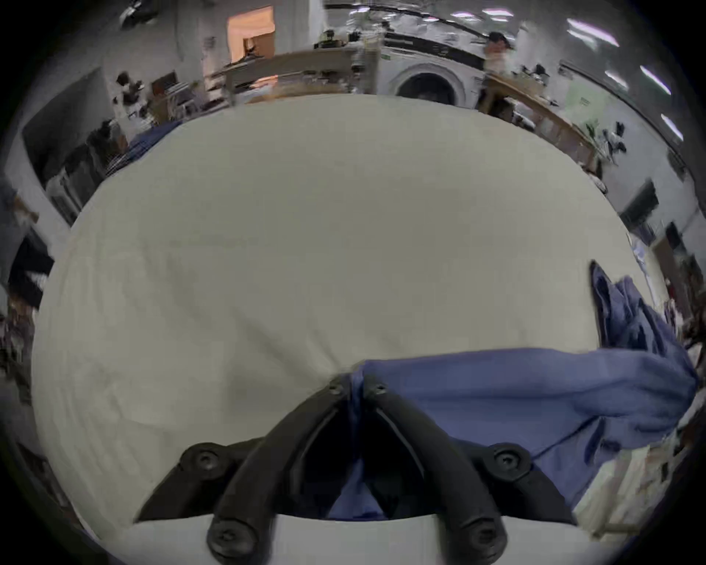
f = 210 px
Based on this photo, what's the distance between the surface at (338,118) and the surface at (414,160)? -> 20.5 cm
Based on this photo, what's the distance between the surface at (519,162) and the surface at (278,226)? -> 47.3 cm
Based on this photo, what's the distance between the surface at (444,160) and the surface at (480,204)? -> 9.5 cm
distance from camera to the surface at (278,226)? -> 17.0 cm
